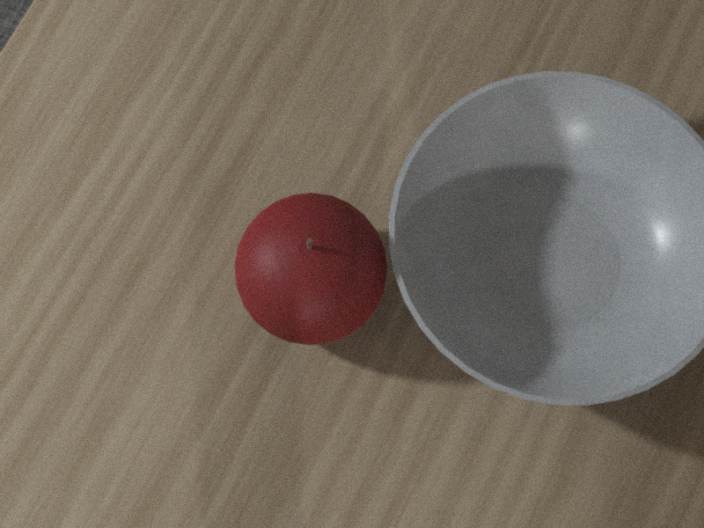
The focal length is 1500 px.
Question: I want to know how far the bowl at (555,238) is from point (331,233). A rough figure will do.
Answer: Around 5 inches

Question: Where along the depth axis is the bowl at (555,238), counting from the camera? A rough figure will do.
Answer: Around 32 inches

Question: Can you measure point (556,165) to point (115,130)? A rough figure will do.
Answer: Around 10 inches

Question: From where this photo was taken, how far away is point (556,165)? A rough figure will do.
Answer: Around 32 inches

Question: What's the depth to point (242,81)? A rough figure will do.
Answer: Around 33 inches

